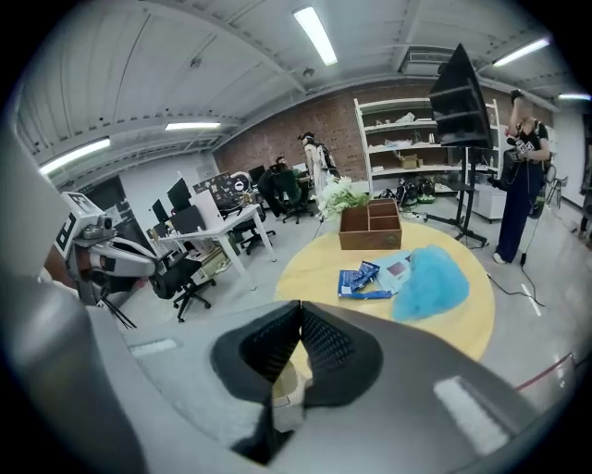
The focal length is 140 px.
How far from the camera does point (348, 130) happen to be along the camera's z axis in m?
2.609

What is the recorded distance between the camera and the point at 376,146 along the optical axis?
7.323 ft

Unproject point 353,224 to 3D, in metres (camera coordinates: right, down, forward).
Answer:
(0.208, -0.033, 0.514)

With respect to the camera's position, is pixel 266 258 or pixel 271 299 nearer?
pixel 271 299

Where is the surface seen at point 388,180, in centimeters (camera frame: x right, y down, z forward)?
(192.1, -115.2, 263.6)

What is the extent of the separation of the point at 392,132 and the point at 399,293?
3.361 m

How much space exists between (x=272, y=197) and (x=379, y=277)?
2883mm

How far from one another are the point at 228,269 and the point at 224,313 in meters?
0.803

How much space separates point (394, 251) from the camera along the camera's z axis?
385 mm

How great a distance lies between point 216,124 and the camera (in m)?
2.343

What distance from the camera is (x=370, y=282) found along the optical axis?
0.313 m

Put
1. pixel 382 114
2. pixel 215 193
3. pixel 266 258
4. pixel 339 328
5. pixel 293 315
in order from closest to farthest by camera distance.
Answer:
pixel 339 328, pixel 293 315, pixel 215 193, pixel 266 258, pixel 382 114

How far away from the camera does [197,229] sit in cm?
117.0

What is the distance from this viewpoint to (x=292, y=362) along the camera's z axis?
0.690 ft

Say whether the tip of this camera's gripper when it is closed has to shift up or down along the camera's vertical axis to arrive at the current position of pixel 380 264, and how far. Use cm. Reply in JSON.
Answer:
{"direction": "down", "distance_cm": 2.9}

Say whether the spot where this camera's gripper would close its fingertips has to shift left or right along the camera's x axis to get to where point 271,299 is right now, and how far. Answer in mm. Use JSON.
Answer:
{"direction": "left", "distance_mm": 259}

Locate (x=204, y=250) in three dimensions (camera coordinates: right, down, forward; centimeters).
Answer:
(-139.2, 25.5, 181.8)

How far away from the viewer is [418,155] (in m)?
2.080

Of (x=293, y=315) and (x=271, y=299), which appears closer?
(x=293, y=315)

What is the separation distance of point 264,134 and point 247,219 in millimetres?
2733

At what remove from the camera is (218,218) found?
1.107 m

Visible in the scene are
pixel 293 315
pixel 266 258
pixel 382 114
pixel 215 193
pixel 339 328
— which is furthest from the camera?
pixel 382 114

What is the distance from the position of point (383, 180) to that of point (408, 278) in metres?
3.143

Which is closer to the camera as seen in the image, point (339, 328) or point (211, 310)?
point (339, 328)

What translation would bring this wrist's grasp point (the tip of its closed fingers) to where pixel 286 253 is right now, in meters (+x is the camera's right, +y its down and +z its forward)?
(-0.174, 0.222, 1.783)

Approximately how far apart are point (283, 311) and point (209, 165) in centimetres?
572.0

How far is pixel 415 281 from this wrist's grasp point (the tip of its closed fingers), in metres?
0.246
